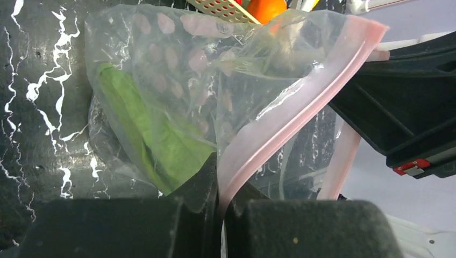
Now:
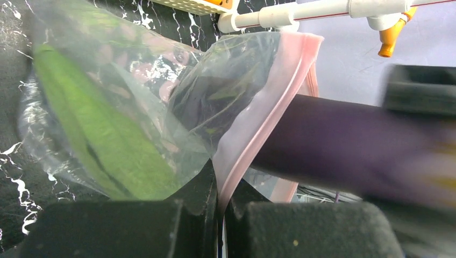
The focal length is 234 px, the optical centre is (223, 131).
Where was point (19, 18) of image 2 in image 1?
[111, 23]
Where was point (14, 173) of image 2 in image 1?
[64, 161]
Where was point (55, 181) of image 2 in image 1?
[96, 178]
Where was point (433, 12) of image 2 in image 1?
out of view
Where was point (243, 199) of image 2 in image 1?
on the gripper
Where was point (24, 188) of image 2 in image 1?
[68, 179]
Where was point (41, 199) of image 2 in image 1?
[79, 194]
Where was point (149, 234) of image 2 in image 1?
on the gripper
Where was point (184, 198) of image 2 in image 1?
on the gripper
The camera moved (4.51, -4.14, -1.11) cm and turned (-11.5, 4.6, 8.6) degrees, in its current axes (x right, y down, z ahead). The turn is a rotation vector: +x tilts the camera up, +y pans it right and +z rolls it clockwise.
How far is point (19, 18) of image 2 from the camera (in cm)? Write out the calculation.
Same point in image 1: (111, 23)
Lens distortion: small
With the camera's turn undone = (111, 23) rotated by (11.5, -4.6, -8.6) degrees = (50, -24)
Shift in y = -24 - 18 = -42 px
Pixels from centre = -24 - 131 = -155 px
Depth = (focal length * move down - pixels from centre * move ahead) / shift = (234 * (-4.14) - (-155) * (-1.11)) / (-42) = (-968.76 - 172.05) / (-42) = -1140.81 / (-42) = 27.2 cm
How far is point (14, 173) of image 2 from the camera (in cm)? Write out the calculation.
Same point in image 1: (64, 161)
Lens distortion: small
With the camera's turn undone = (64, 161) rotated by (11.5, -4.6, -8.6) degrees = (41, 140)
Shift in y = 140 - 173 = -33 px
Pixels from centre = 140 - 131 = 9 px
Depth = (focal length * move down - pixels from centre * move ahead) / shift = (234 * (-4.14) - 9 * (-1.11)) / (-33) = (-968.76 - (-9.99)) / (-33) = -958.77 / (-33) = 29.1 cm
